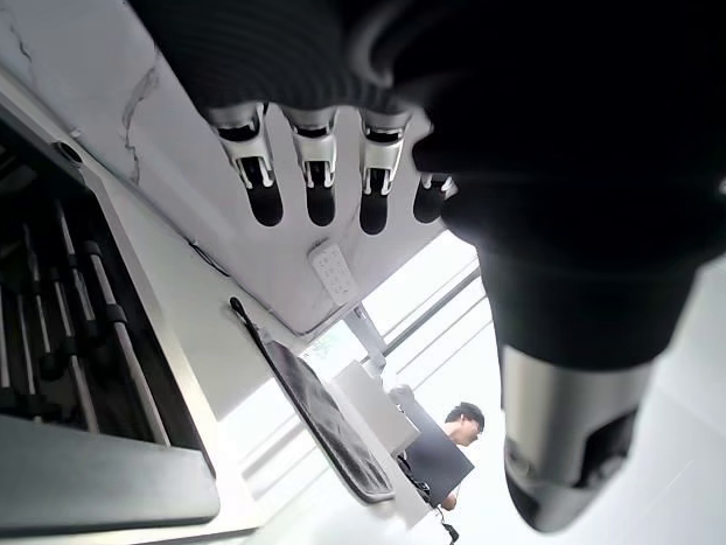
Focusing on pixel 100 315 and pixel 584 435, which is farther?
pixel 100 315

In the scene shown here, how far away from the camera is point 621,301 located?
0.055m

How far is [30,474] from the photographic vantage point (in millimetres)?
87

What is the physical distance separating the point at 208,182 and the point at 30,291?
39.6 cm

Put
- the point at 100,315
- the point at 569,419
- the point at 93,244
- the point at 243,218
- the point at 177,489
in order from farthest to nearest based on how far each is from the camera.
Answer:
1. the point at 243,218
2. the point at 93,244
3. the point at 100,315
4. the point at 177,489
5. the point at 569,419

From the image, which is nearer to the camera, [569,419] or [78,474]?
[569,419]

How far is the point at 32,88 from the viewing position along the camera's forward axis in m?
0.424

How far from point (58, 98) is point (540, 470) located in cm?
59.5

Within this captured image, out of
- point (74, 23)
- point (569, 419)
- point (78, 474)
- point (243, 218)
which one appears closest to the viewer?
point (569, 419)

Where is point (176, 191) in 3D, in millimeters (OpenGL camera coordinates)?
(-293, 125, -594)

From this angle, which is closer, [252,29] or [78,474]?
[252,29]

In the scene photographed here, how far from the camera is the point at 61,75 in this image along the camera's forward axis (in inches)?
17.31

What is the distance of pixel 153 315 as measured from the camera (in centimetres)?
24.8

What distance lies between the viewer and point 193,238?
2.137ft

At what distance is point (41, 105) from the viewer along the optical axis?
438 mm

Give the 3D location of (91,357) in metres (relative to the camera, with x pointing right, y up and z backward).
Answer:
(-0.150, -0.047, -0.205)

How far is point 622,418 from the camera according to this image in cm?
6.4

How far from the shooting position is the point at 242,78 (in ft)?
0.257

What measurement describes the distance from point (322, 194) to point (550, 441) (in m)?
0.148

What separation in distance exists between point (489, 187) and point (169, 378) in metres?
0.201

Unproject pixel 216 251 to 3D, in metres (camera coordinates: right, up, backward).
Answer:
(-0.274, 0.038, -0.695)

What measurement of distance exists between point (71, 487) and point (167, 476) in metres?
0.037
